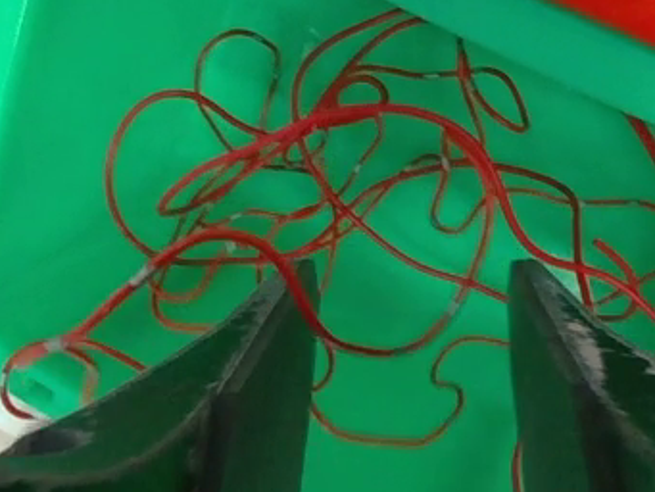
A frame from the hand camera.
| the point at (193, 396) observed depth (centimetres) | 8.8 |
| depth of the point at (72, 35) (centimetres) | 17.0 |
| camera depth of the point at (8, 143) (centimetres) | 17.2 |
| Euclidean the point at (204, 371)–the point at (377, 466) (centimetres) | 10.0 |
